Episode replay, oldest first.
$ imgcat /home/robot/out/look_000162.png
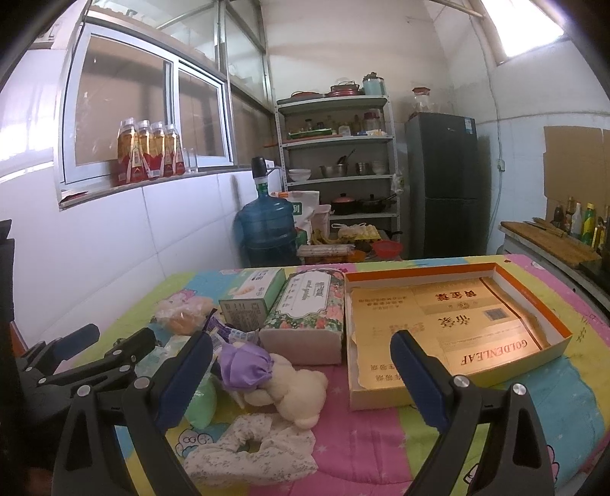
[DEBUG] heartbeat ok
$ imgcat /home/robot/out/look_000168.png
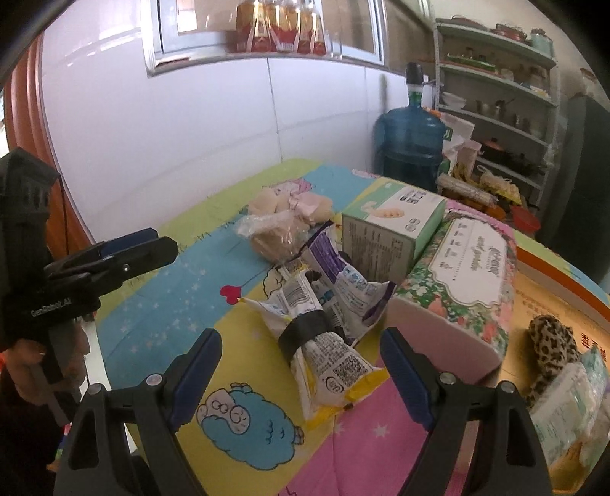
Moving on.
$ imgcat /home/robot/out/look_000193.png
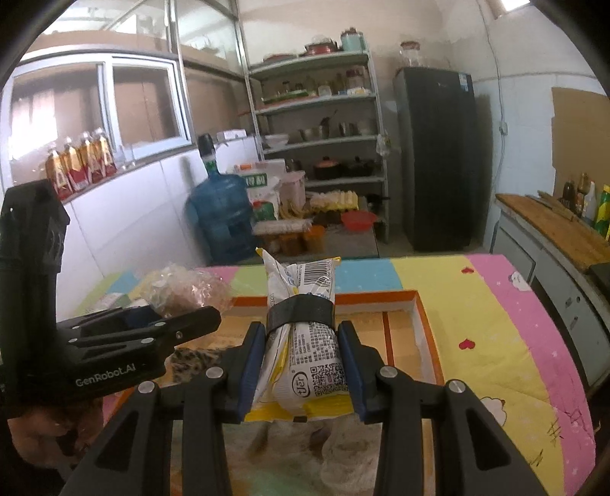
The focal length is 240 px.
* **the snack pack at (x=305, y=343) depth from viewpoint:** 10.5cm
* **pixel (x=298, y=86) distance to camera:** 161.6cm
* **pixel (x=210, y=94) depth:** 125.4cm
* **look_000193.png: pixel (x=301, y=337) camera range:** 10.8cm
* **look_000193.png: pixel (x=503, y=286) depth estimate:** 23.7cm
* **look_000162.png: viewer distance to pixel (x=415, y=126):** 151.8cm
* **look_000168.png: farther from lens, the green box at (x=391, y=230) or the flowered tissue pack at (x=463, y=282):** the green box
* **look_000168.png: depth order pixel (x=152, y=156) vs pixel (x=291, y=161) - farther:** pixel (x=291, y=161)
